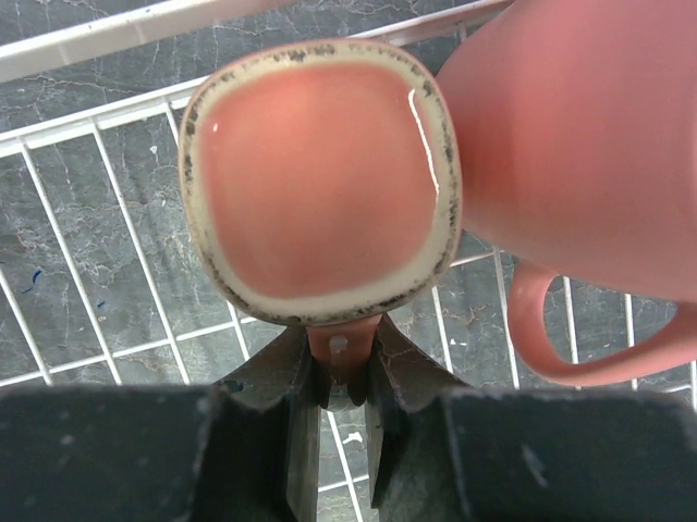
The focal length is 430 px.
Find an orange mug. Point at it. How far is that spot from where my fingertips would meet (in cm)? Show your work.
Where the fingertips would meet: at (343, 310), depth ≈ 14.9 cm
Orange mug: at (320, 163), depth ≈ 6.6 cm
Ahead = object depth − fingertip depth = 6.6 − 14.9 = -8.3 cm
Right of the fingertips ≈ -0.2 cm
Down from the fingertips ≈ -3.2 cm
Distance = √(ahead² + right² + down²) = √((-8.3)² + (-0.2)² + (-3.2)²) = 8.9 cm
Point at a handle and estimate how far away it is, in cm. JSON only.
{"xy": [671, 348], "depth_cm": 8.6}
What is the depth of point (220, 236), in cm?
6.8
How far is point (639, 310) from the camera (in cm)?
22.6
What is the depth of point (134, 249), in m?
0.20
